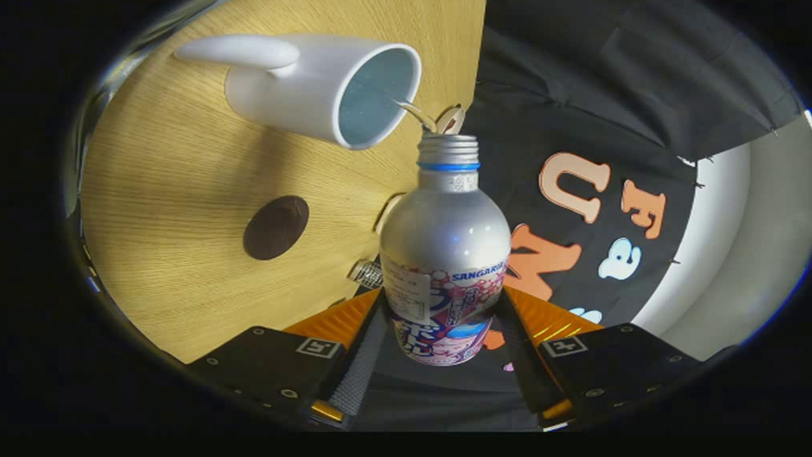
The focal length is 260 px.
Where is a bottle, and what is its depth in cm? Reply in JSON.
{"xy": [445, 238], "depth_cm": 10.4}
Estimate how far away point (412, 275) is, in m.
0.109
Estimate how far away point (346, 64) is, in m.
0.086
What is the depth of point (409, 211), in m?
0.113
